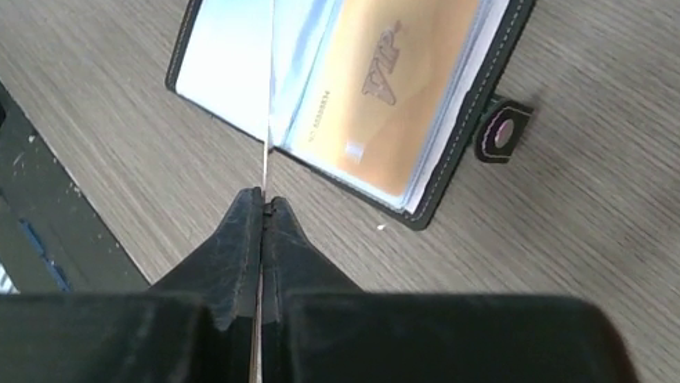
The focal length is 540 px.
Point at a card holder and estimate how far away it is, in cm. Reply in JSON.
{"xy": [492, 114], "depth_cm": 16.5}
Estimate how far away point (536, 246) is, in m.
0.20
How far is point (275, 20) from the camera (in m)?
0.25
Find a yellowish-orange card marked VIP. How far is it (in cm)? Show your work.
Position in the image: (402, 25)
Edges: (326, 52), (443, 97)
Size in pixels = sqrt((443 - 326)^2 + (97 - 52)^2) = 125 px
True size: about 5.4 cm
Distance from the camera = focal length * true size / size in pixels = 540 * 5.4 / 125 = 23.3 cm
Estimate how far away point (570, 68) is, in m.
0.19
